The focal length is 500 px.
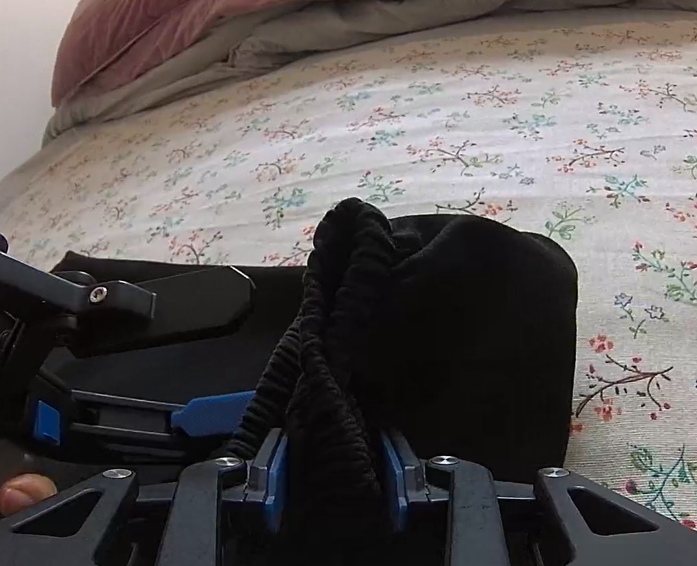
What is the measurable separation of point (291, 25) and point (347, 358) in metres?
0.780

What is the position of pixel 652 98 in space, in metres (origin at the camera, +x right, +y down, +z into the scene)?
(0.269, -0.168, 0.367)

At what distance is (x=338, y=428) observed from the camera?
0.105 meters

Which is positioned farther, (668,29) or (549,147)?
(668,29)

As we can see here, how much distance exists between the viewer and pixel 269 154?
19.18 inches

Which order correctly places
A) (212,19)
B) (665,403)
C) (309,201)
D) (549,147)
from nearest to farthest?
(665,403) → (549,147) → (309,201) → (212,19)

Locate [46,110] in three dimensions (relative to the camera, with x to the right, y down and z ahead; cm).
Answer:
(-116.6, -69.8, 163.3)

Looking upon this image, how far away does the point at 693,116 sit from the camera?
329mm

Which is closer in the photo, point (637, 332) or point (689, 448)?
point (689, 448)

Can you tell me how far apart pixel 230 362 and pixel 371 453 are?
0.595 ft

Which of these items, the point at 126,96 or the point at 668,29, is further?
the point at 126,96

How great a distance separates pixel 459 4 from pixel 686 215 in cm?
54.6

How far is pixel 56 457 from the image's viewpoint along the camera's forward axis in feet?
0.527

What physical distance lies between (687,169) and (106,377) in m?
0.416

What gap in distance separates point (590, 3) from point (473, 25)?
0.186 meters

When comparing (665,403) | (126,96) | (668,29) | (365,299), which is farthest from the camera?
(126,96)

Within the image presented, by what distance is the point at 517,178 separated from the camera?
330 millimetres

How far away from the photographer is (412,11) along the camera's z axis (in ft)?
2.209

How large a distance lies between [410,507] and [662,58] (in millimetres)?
552

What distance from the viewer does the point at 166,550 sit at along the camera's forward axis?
0.200 ft

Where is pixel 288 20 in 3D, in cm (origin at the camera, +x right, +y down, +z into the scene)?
(-9.6, -43.7, 75.2)

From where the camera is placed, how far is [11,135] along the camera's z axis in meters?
1.503

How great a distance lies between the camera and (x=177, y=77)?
87.2cm
